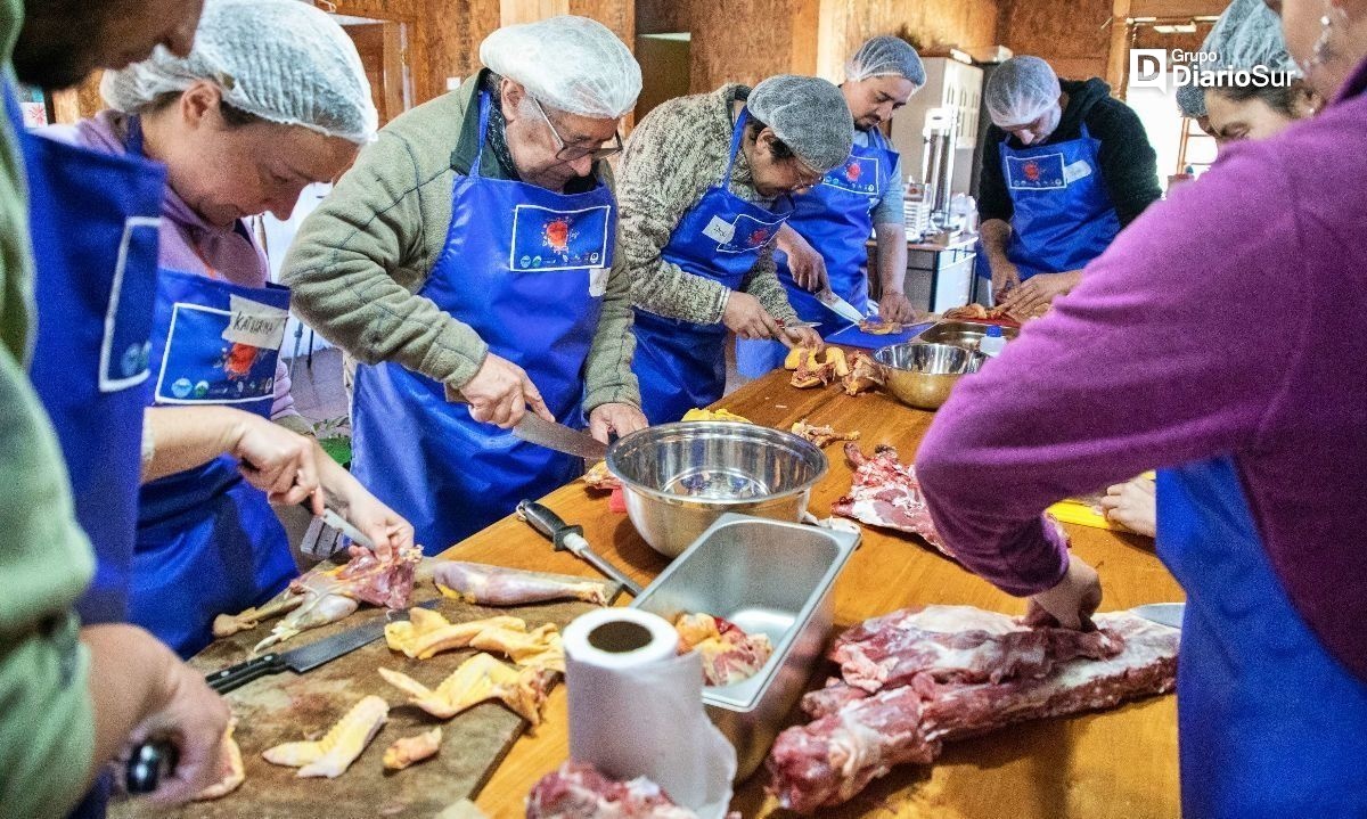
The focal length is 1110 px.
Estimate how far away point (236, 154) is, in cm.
129.7
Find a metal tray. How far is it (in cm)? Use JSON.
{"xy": [758, 603], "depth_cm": 128.0}
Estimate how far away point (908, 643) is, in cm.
117.1
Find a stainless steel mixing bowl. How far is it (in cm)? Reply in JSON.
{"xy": [711, 476], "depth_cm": 163.5}
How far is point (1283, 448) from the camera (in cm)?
72.6
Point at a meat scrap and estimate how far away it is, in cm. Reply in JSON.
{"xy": [959, 691], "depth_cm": 108.3}
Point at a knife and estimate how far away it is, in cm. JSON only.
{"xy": [305, 654], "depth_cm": 113.8}
